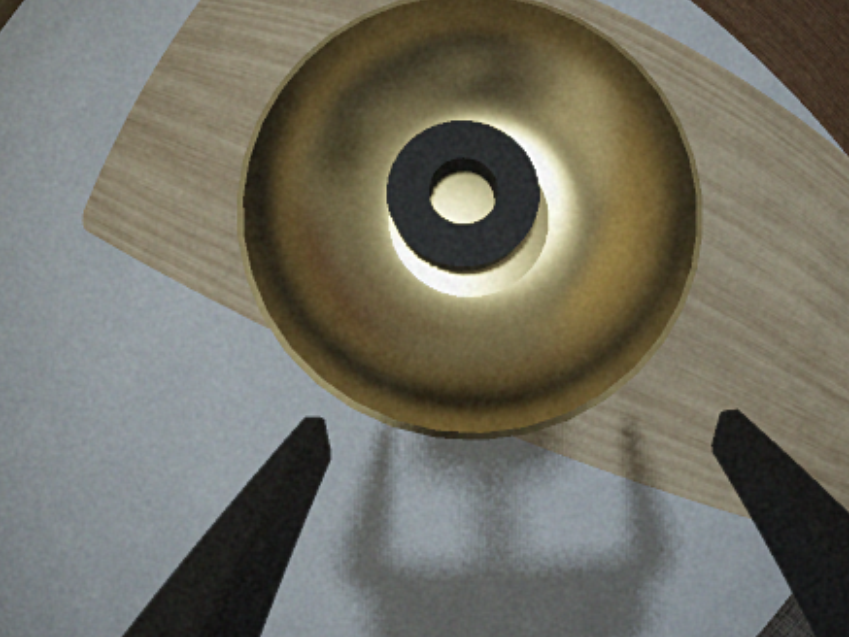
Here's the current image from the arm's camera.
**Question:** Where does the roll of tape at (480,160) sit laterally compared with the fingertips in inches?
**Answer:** Left: 0.5 in

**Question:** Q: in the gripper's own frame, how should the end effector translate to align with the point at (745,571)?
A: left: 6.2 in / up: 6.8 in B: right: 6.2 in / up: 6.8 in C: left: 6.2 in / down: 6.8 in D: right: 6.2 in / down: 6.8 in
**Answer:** D

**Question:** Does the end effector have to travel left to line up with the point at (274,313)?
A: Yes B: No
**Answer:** A

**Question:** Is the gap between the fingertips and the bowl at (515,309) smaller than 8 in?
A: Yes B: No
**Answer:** A

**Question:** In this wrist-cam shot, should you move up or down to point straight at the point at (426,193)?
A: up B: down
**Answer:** A

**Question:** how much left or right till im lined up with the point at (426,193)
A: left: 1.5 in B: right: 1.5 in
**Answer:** A

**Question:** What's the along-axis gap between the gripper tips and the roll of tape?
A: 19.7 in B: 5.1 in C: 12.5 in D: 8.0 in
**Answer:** B

